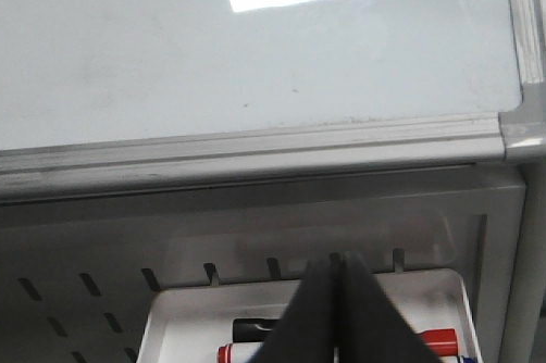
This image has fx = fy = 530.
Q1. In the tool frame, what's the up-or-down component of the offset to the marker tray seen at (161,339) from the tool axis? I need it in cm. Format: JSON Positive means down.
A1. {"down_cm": 16.5}

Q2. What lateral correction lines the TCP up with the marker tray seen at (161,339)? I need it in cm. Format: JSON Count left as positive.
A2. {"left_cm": 11.3}

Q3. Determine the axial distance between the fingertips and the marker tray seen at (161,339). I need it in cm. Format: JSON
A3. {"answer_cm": 18.6}

